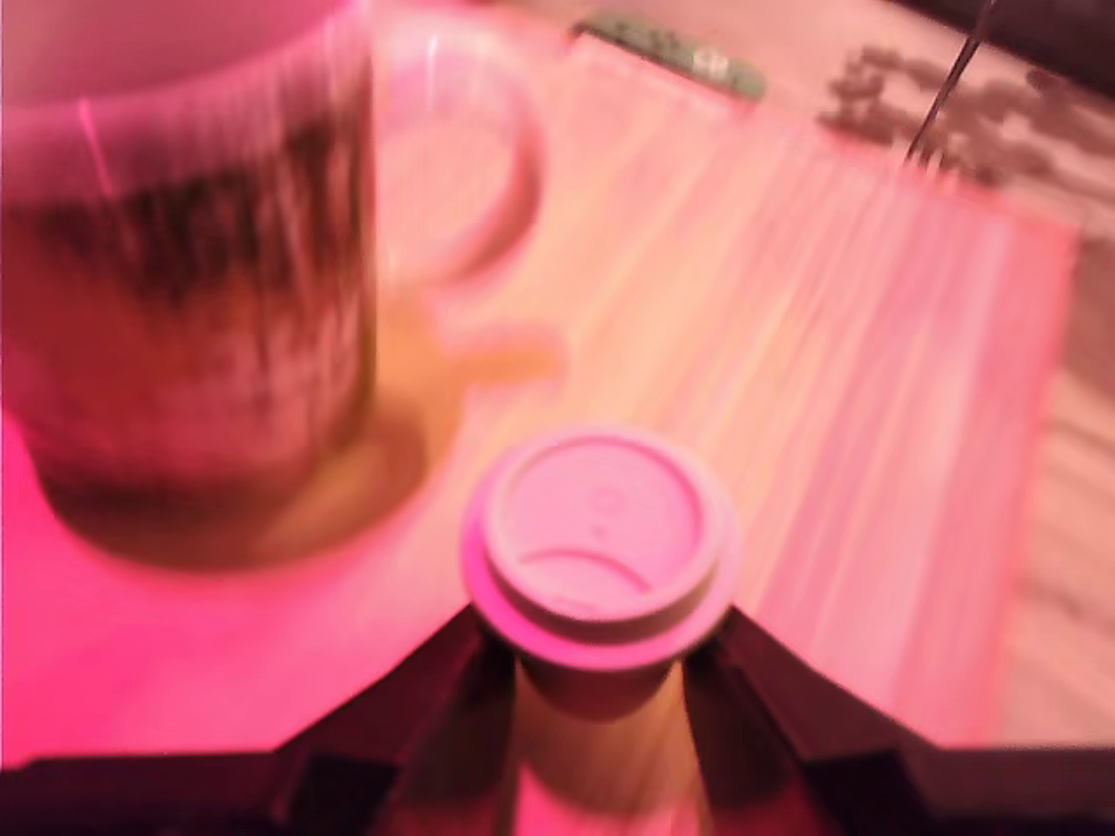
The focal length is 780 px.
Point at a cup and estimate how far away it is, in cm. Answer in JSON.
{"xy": [601, 552], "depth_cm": 9.4}
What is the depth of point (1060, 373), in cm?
19.7
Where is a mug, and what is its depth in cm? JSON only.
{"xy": [192, 253], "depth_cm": 10.3}
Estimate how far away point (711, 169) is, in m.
0.231
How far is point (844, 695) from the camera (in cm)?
8.7
